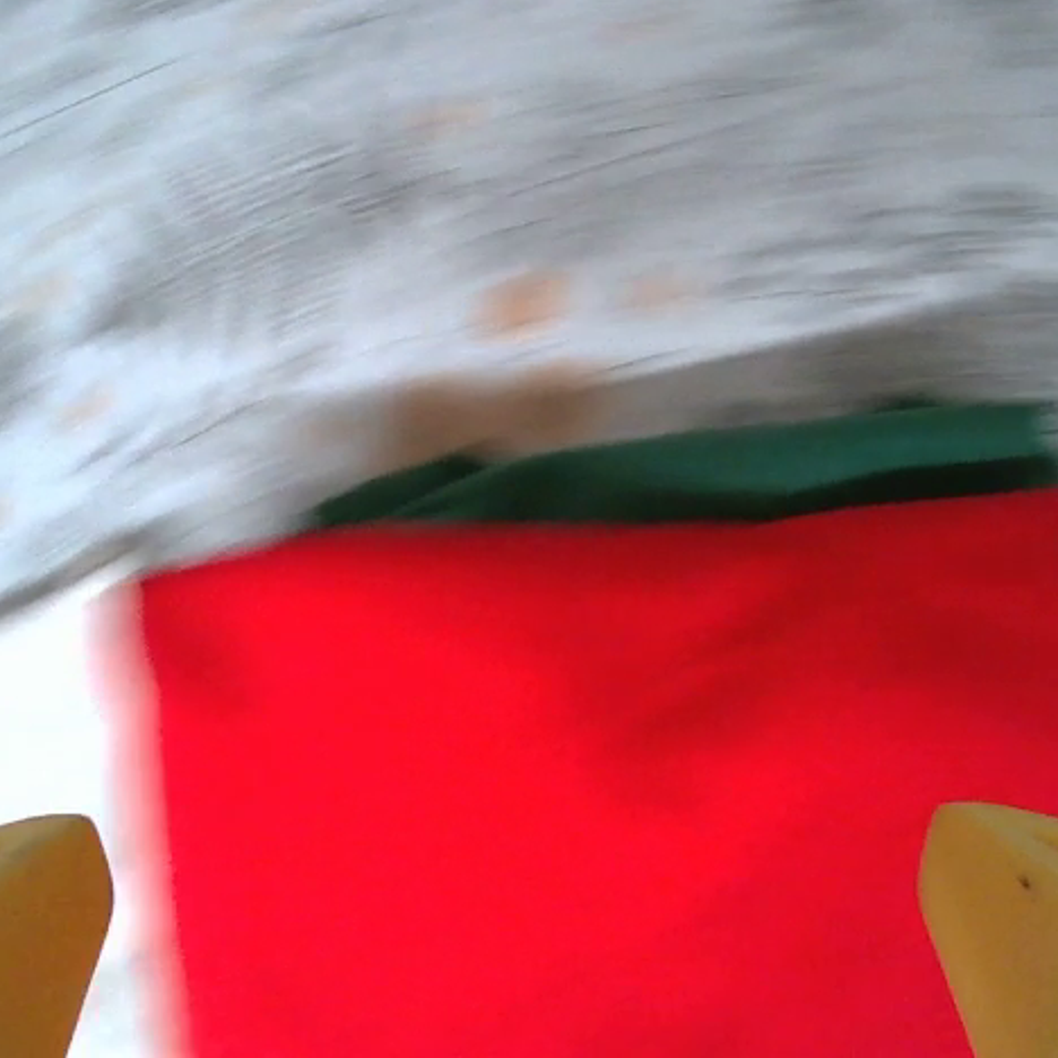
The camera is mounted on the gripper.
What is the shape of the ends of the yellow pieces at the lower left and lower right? Tapered with rounded tips
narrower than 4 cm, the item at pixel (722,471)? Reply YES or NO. YES.
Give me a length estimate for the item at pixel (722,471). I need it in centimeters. 22.8 cm.
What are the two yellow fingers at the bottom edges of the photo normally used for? They are normally used for gripping and holding objects.
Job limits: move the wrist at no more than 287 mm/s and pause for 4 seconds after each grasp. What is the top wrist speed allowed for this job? The top wrist speed allowed is 287 mm/s.
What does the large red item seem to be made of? It seems to be made of fabric.
